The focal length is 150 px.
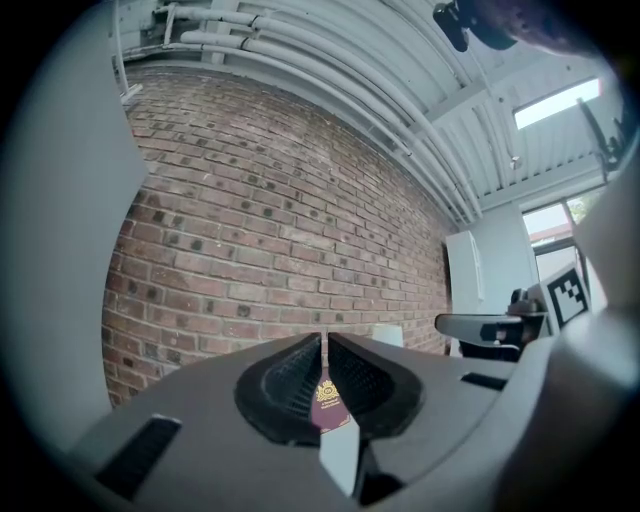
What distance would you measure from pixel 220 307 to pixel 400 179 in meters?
1.523

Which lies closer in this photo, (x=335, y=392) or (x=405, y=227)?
(x=335, y=392)

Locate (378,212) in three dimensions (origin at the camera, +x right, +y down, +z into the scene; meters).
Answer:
(0.345, -0.256, 0.866)

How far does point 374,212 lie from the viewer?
0.845 m

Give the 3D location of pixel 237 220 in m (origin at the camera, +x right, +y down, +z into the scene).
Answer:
(-0.287, -0.116, 0.468)

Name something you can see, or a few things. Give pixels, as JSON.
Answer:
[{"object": "maroon book", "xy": [328, 399]}]

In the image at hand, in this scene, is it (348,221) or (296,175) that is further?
(348,221)

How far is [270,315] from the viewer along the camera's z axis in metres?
0.459

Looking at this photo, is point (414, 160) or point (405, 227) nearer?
point (405, 227)

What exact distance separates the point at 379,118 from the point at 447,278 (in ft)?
5.353

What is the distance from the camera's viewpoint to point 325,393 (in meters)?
0.402

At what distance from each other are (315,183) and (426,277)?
1051 millimetres

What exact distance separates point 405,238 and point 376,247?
13.74 inches

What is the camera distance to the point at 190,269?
0.367 m

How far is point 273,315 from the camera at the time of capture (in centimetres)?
46.4

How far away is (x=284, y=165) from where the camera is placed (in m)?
0.607

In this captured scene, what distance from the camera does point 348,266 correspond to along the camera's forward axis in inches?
26.03

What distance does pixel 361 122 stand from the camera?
106.5 centimetres
